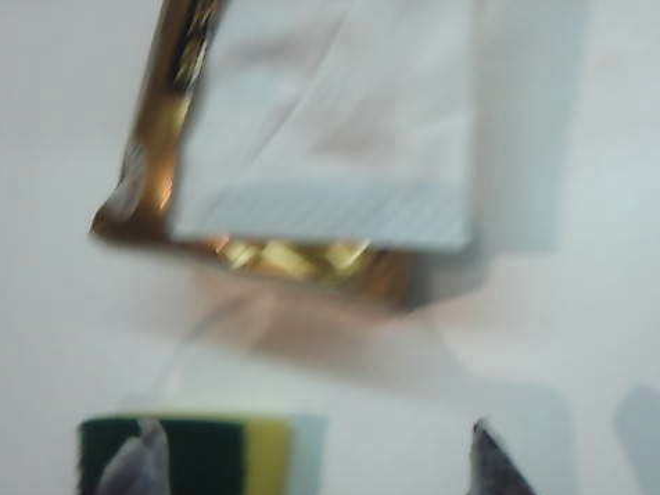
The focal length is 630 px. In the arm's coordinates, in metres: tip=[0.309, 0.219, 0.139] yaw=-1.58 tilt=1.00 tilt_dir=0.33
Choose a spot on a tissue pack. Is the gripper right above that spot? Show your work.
Tissue pack: at (316, 78)
Going straight down, the gripper lands at: (520, 433)
Error right in the picture ≈ -0.034 m
Error up in the picture ≈ 0.092 m
Picture right, in the arm's axes = (cos(yaw), sin(yaw)) = (cos(-1.58), sin(-1.58)) = (-0.009, -1.000)
Picture up, in the arm's axes = (-sin(yaw), cos(yaw)) = (1.000, -0.009)
Move = error right * picture right + error up * picture up = -0.034 * (-0.009, -1.000) + 0.092 * (1.000, -0.009) = (0.092, 0.033) m
New position = tip + move = (0.309, 0.219) + (0.092, 0.033) = (0.401, 0.252) m
Length of the move = sqrt(0.092^2 + 0.033^2) = 0.098 m
Lined up (within 0.02 m)? 0.098 >= 0.02, so no
